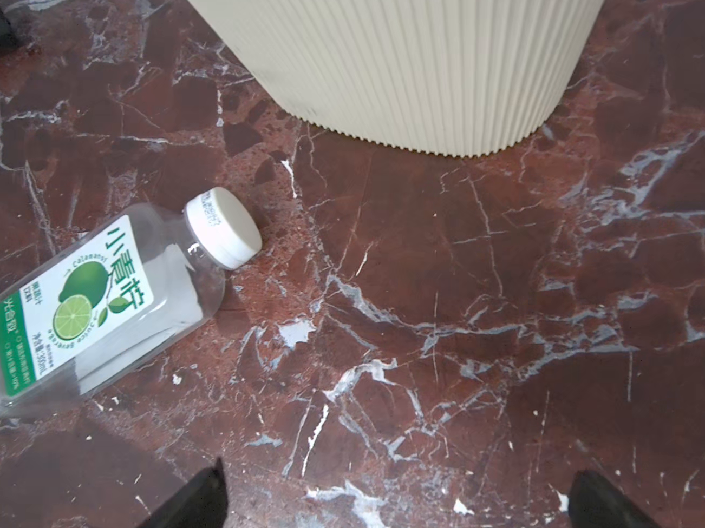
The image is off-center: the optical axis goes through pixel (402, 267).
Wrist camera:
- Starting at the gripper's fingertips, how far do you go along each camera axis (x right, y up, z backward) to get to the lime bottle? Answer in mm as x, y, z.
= (-129, 46, -89)
